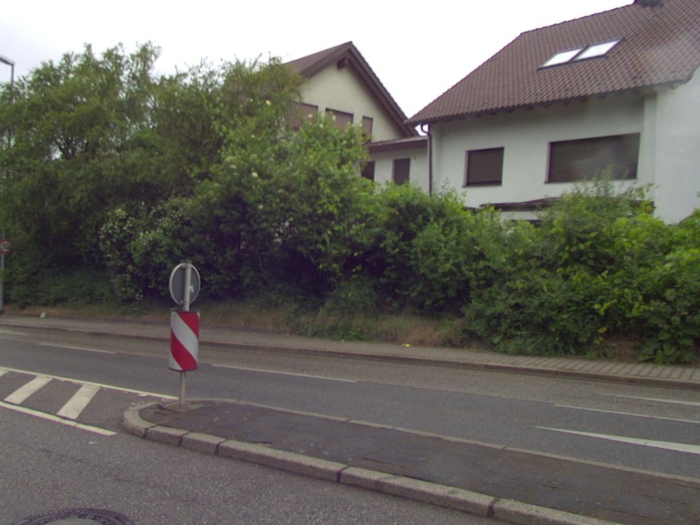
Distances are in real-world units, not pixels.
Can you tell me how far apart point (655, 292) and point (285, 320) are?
8.32 meters

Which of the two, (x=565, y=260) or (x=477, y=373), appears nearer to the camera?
(x=477, y=373)

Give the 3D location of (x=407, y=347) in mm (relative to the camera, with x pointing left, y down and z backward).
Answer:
(-1193, 1828, -14715)

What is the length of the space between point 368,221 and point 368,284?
65.8 inches

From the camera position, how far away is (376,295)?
1677cm

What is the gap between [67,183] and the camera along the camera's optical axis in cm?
2076

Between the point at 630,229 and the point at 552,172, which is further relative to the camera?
the point at 552,172

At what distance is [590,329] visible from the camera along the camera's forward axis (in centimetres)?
1326

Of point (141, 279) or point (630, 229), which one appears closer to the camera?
point (630, 229)

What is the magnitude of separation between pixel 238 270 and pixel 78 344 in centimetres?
600

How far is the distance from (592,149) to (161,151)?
46.6 feet

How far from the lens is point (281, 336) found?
1692cm

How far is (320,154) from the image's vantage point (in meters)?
16.8

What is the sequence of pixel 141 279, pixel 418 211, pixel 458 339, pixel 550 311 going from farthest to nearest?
1. pixel 141 279
2. pixel 418 211
3. pixel 458 339
4. pixel 550 311

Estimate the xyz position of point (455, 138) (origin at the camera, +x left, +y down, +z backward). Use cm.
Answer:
(-397, -471, -2638)

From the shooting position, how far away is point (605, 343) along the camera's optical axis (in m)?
13.0

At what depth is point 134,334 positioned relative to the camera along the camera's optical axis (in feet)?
58.2

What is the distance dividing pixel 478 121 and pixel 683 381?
16257 mm

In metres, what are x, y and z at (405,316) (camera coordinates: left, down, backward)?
(-1.31, 1.28, -16.38)

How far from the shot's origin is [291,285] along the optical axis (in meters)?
18.5

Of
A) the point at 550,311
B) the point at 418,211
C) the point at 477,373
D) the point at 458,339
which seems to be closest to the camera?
the point at 477,373

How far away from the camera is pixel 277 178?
673 inches

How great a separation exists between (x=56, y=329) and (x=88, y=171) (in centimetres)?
508
